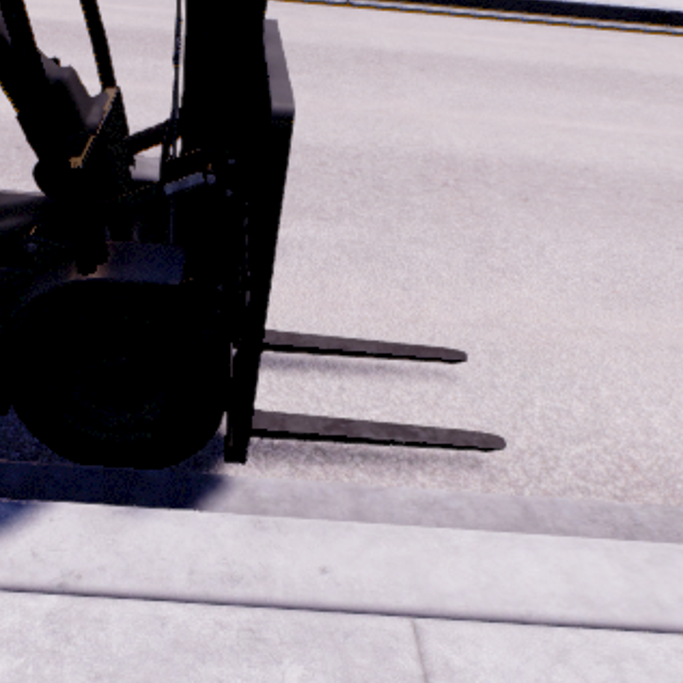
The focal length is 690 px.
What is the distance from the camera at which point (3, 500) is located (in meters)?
1.87

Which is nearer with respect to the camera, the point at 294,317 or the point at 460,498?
the point at 460,498

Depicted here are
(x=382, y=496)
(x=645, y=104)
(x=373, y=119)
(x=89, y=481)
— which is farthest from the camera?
(x=645, y=104)

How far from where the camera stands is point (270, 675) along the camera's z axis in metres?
1.62

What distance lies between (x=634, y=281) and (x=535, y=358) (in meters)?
1.32

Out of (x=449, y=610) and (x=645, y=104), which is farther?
(x=645, y=104)

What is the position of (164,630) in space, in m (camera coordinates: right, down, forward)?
(-0.46, 0.75, 1.66)

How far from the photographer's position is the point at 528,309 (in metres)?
4.14

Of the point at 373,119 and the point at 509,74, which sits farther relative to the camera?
the point at 509,74

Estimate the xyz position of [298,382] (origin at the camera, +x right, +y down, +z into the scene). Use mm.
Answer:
(-209, 200, 3162)

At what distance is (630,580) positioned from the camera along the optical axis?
6.96 feet

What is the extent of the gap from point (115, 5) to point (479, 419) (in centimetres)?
900

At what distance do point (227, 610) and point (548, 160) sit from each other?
555 centimetres

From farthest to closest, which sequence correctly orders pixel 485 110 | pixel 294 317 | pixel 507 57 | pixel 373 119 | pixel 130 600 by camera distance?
pixel 507 57
pixel 485 110
pixel 373 119
pixel 294 317
pixel 130 600

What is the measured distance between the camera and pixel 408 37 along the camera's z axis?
10.2m

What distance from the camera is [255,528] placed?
1986mm

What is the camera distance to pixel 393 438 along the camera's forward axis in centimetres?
279

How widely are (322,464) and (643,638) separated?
47.9 inches

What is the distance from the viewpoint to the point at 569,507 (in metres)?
2.68

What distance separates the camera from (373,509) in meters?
2.46

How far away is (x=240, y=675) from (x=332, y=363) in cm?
190

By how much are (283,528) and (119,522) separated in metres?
0.49

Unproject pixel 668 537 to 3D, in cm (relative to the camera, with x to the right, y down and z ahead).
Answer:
(115, 73, 265)
